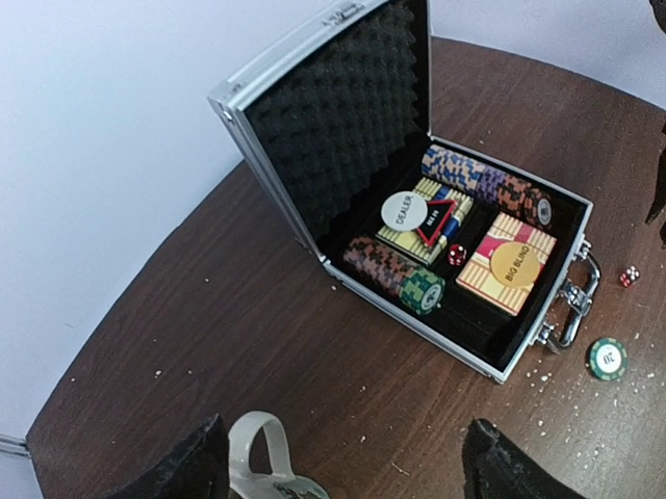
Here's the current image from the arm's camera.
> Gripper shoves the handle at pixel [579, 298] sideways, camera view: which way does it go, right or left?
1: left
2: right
2
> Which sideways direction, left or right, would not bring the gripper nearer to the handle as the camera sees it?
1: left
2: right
1
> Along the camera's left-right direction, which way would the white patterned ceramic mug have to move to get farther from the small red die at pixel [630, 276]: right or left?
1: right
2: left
2
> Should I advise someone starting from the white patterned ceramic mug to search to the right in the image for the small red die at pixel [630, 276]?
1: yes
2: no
1
